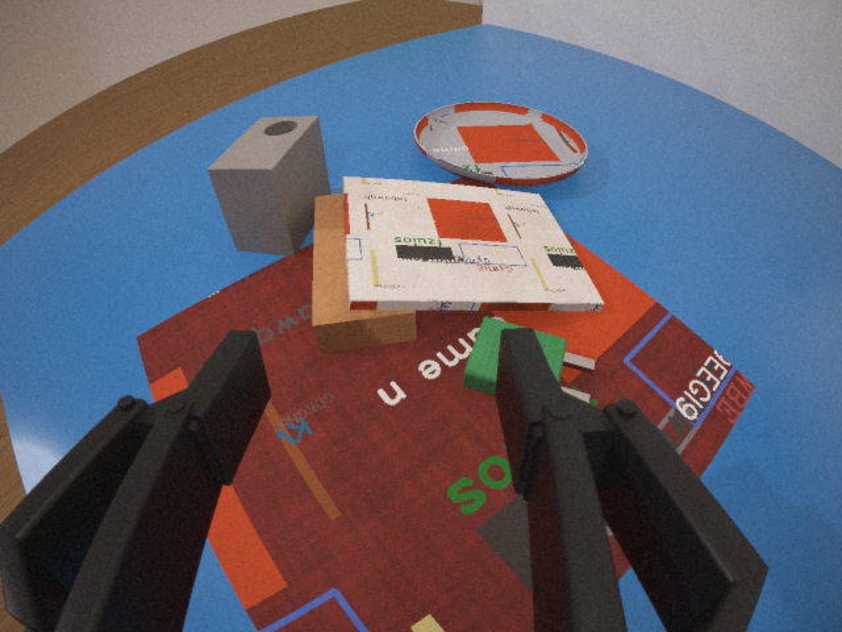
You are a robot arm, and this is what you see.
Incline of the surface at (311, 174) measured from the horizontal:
90 degrees
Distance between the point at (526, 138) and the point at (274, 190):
26.1 cm
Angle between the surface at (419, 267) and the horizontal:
12 degrees
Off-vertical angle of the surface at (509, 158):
90 degrees
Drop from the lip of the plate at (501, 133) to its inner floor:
1.5 cm
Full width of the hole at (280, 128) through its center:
2.4 cm
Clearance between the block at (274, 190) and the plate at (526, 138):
8.4 cm
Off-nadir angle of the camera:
40 degrees
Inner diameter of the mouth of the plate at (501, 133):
15.7 cm
